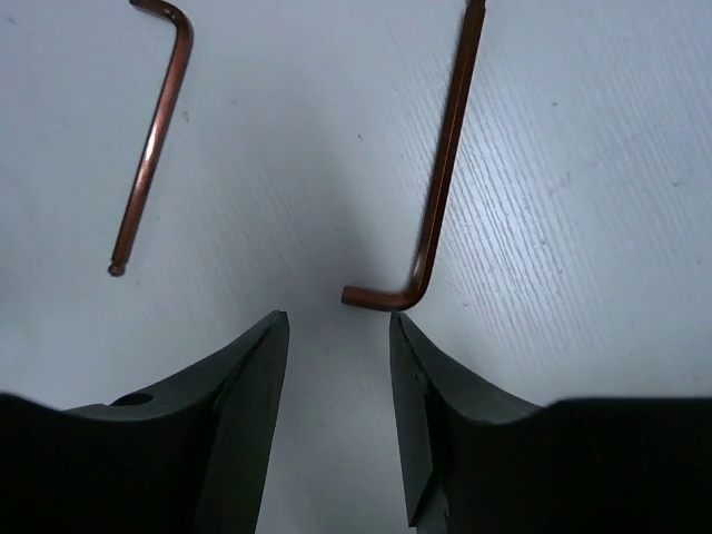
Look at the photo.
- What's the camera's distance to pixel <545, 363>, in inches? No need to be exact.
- That's 10 in.
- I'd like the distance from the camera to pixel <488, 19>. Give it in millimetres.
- 225 mm from the camera.
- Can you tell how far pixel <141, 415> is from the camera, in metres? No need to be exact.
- 0.06 m, roughly.
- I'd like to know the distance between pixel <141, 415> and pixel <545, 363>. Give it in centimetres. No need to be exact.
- Best guess: 23 cm.
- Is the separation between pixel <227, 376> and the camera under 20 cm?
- yep
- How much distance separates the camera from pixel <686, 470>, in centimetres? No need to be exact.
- 3 cm or so.
